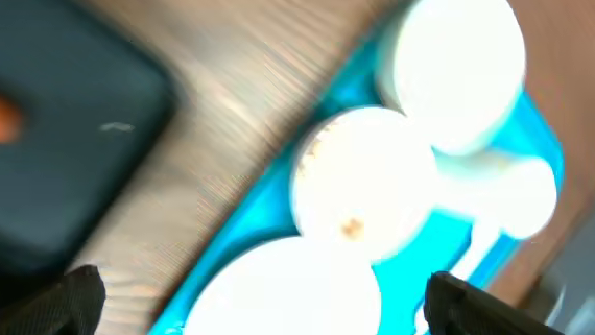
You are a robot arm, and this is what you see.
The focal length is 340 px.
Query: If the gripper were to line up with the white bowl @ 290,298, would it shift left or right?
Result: right
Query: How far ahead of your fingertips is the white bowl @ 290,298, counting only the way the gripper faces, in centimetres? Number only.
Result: 15.5
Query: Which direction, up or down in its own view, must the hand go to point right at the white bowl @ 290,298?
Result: down
